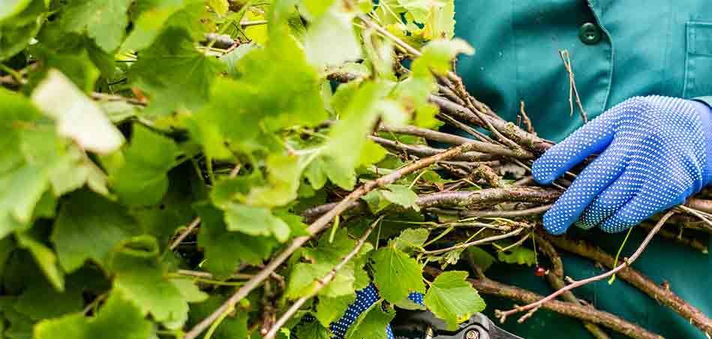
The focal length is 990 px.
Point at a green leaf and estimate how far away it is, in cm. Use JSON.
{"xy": [349, 138], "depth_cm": 62.0}
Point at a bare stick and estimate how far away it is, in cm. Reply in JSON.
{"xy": [596, 277], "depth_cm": 97.4}
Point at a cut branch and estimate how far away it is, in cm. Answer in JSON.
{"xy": [461, 202], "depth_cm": 95.2}
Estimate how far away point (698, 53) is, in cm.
110.7
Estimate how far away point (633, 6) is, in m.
1.122
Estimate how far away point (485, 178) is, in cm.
98.3
